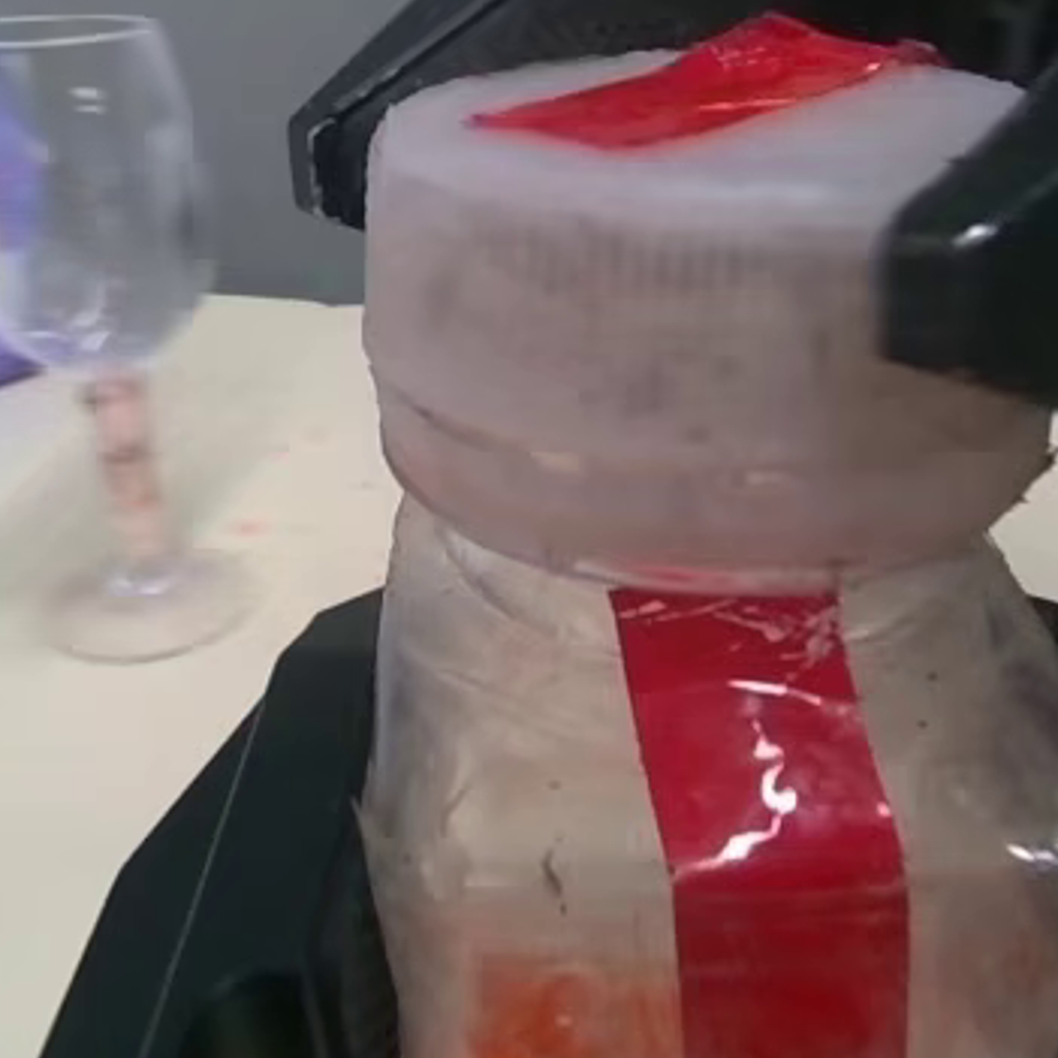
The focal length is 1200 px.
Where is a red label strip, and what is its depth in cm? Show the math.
Position in the image: (770, 800)
Endpoints: (676, 917), (906, 887)
Size in the image = √((906 − 676)² + (917 − 887)²) = 232 px
Physical size ≈ 1.1 cm
Depth = focal length × physical size ÷ size in the image = 1200 × 1.1 ÷ 232 = 5.7 cm
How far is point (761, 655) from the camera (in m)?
0.060
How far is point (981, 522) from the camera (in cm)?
6.3
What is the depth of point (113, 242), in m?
0.301
